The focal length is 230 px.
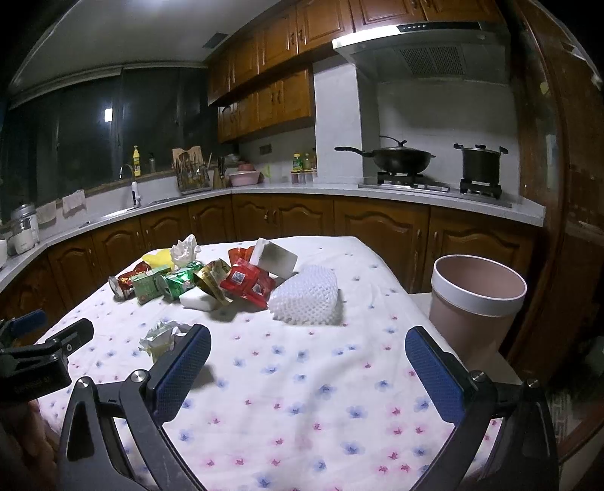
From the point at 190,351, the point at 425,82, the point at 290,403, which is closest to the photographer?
the point at 190,351

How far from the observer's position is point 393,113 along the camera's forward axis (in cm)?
121.4

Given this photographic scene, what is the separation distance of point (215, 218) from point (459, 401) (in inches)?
67.27

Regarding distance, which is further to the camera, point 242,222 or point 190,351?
point 242,222

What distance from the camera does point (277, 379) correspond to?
0.694 feet

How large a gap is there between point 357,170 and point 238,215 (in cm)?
89.6

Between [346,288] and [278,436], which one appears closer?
[278,436]

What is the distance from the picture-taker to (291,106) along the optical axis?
1357 millimetres

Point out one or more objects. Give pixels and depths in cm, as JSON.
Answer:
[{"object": "wad", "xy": [161, 338], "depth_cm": 18.9}, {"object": "wok", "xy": [393, 159], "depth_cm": 102.5}, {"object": "pink bin", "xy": [478, 306], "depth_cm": 27.9}, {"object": "pot", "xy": [481, 162], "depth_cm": 75.7}]

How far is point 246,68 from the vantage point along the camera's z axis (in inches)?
52.90

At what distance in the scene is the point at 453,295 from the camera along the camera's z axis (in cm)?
31.4

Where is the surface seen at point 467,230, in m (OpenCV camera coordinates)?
(0.600, -0.106, 0.712)

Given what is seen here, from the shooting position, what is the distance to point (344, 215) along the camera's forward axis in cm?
106.9

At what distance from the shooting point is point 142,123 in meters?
1.44

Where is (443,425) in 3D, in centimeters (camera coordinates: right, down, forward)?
(11.7, 14.2, 13.3)

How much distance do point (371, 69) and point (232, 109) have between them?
1.34 meters

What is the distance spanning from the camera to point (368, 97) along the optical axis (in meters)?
1.16

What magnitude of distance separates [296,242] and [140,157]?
6.063ft
